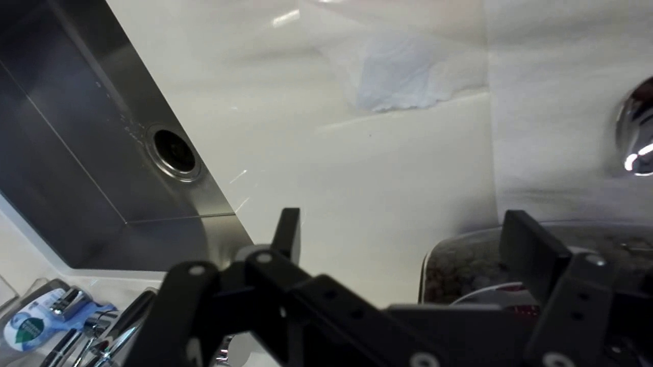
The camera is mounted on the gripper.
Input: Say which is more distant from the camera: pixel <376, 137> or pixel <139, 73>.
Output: pixel <139, 73>
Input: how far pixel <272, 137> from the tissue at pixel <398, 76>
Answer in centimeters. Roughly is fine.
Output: approximately 13 cm
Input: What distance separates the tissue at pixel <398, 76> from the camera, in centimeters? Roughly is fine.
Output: approximately 25 cm
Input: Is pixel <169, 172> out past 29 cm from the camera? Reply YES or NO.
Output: YES
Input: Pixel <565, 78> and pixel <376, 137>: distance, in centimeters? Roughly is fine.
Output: approximately 12 cm
